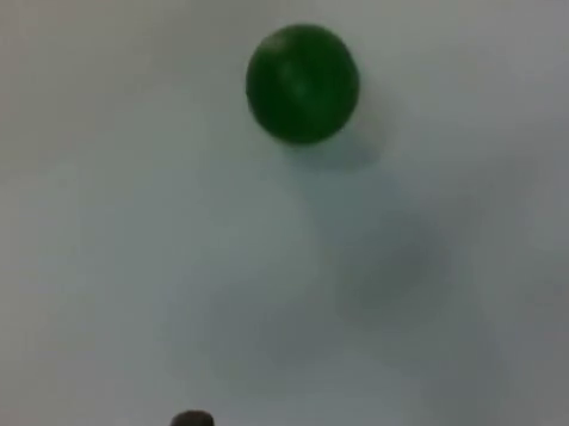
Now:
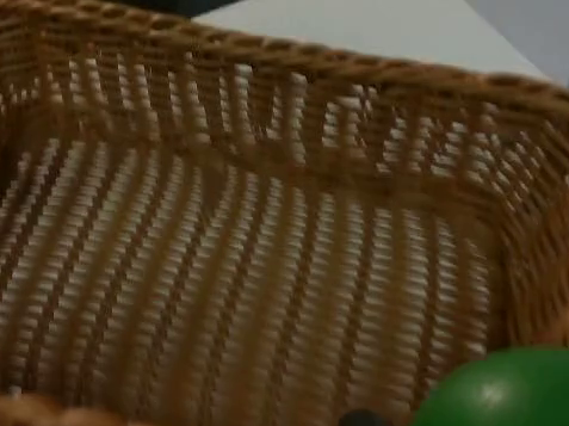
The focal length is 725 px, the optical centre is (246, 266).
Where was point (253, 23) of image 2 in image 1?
out of view
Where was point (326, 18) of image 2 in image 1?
out of view
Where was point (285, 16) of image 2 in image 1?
out of view
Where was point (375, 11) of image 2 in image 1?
out of view
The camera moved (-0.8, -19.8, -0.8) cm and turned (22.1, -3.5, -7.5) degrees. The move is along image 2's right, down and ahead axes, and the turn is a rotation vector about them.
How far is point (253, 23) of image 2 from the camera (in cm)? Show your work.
Match in image 1: out of view, so can't triangulate
Estimated depth ≈ 60.2 cm
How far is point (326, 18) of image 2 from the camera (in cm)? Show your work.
Match in image 1: out of view, so can't triangulate
Estimated depth ≈ 60.4 cm
